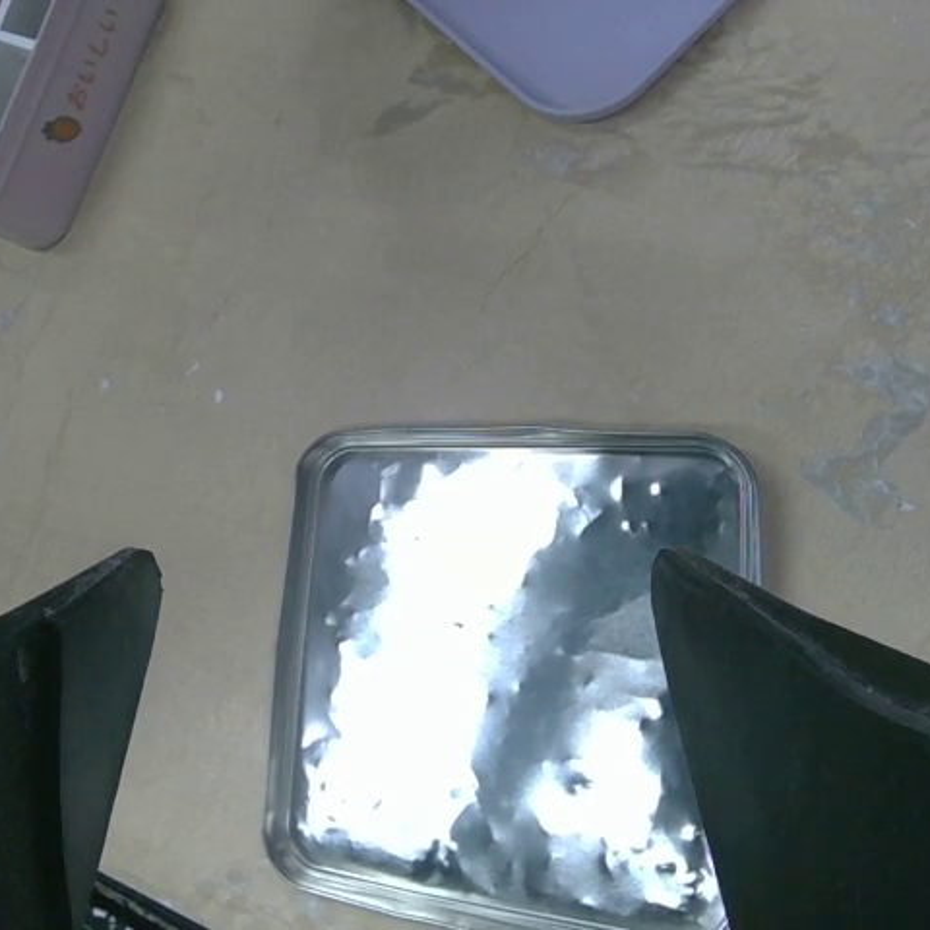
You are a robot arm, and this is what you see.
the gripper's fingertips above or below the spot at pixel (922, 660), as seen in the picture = Above.
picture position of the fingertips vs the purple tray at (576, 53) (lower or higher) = Lower.
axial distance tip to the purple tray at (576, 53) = 27.2 cm.
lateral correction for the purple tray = Right.
